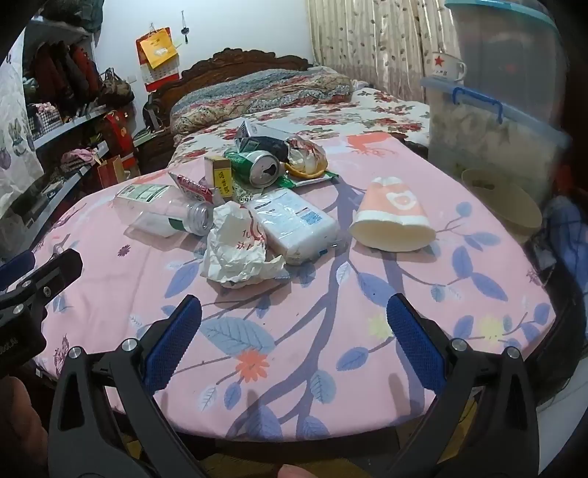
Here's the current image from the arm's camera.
1. Estimate how far from the lens pixel (328, 184) is. Use mm.
349 millimetres.
2. Less than 80 millimetres between the lens and pixel (282, 399)? Return a boolean.
False
3. Along the viewing direction, how far away is pixel (305, 189)? Use mm.
344 millimetres.
4. From the camera, how far is pixel (189, 217)? Use mm.
263 millimetres.
5. Please give distance of pixel (292, 326) from pixel (305, 189). Use mm.
222 millimetres.
